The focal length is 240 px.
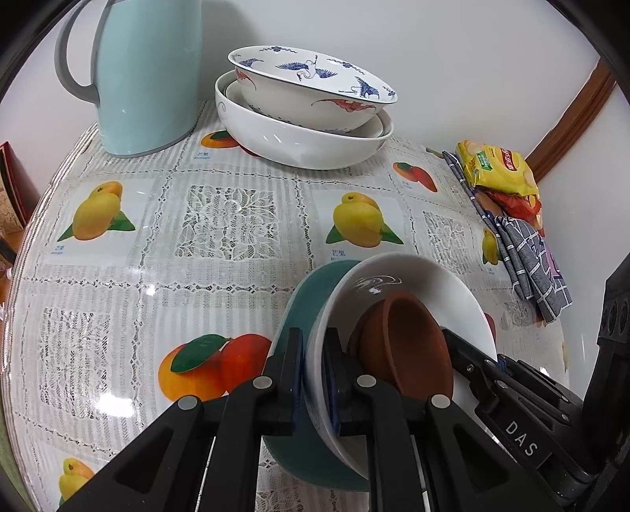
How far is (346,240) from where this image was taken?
20.4 centimetres

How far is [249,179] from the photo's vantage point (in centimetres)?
21.0

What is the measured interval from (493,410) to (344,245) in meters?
0.164

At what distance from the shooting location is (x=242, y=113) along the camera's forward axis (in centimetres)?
15.5

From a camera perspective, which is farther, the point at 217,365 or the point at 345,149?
the point at 345,149

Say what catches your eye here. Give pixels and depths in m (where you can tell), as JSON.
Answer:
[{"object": "white bowl", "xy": [417, 284], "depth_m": 0.141}, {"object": "glossy tablecloth", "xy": [118, 402]}]

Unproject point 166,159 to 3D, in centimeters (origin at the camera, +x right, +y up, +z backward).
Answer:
(-14.7, 11.7, -19.5)

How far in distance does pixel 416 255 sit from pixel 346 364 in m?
0.080

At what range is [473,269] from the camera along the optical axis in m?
0.258

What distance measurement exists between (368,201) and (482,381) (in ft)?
0.631

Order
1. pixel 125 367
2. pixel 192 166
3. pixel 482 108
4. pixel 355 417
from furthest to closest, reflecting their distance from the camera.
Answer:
pixel 482 108 > pixel 192 166 > pixel 125 367 > pixel 355 417

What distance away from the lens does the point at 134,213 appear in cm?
15.9

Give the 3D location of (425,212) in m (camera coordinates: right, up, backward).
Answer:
(0.141, 0.077, -0.269)

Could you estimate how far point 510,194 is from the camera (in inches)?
13.52

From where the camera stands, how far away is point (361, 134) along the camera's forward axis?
225mm

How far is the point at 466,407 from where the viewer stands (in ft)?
0.360

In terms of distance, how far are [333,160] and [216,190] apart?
10.7cm

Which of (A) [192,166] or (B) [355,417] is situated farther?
(A) [192,166]
